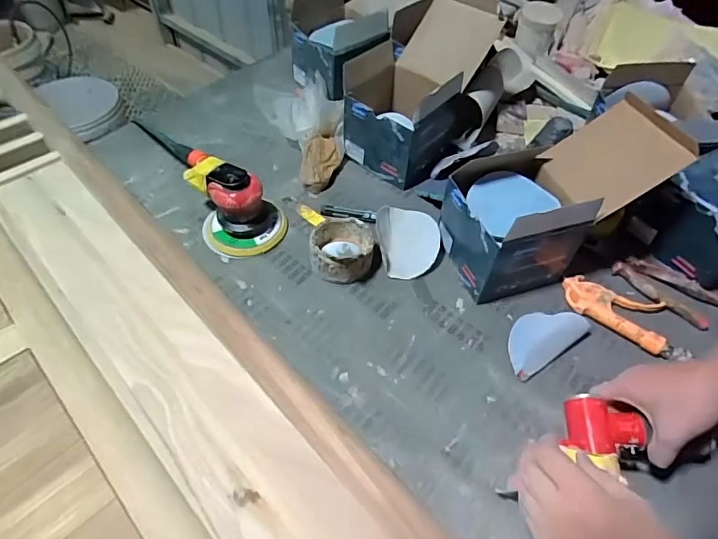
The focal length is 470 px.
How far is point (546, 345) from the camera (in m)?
0.561
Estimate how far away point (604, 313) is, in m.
0.573
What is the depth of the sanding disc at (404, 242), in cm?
64.1
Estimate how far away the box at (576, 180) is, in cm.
58.8
